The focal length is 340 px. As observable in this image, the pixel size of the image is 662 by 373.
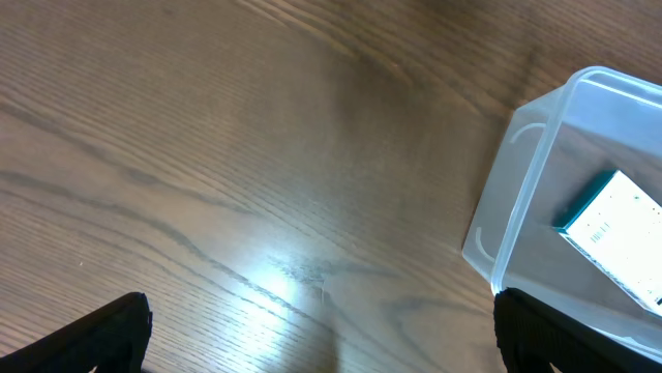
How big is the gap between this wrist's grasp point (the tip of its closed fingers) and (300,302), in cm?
26.3

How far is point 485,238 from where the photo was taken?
315 mm

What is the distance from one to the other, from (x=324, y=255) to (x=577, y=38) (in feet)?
1.083

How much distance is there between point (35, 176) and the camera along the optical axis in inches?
13.30

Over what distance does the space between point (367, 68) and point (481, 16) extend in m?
0.123

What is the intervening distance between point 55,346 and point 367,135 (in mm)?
296

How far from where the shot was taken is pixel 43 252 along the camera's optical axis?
34.2 cm

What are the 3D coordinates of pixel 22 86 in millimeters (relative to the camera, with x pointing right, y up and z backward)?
(-312, 100, -333)

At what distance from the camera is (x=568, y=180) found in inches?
13.15

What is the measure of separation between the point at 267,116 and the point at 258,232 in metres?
0.116

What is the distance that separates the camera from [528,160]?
9.92 inches

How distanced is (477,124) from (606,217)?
14.5 cm

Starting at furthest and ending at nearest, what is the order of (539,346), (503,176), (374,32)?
(374,32)
(503,176)
(539,346)

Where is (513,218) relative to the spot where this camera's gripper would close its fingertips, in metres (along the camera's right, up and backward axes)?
(0.131, 0.011, -0.147)

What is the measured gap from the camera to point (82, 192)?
0.338 meters

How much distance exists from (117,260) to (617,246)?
19.23 inches

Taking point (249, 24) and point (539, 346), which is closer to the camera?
point (539, 346)

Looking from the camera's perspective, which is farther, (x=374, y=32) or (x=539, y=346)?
(x=374, y=32)

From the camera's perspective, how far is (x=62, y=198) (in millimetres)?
339

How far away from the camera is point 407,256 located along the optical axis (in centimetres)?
33.9

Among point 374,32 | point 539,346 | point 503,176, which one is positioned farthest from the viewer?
point 374,32

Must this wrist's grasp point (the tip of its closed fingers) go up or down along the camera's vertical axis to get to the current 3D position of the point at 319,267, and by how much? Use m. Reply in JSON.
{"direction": "down", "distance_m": 0.048}

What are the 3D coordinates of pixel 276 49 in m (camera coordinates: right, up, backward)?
(-0.056, 0.136, -0.330)

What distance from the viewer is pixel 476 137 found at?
0.333 meters

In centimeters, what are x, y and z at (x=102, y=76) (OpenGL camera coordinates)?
(-23.1, 11.1, -33.3)

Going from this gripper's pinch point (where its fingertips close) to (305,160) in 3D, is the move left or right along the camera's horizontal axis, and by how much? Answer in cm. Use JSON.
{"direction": "left", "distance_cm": 2.7}
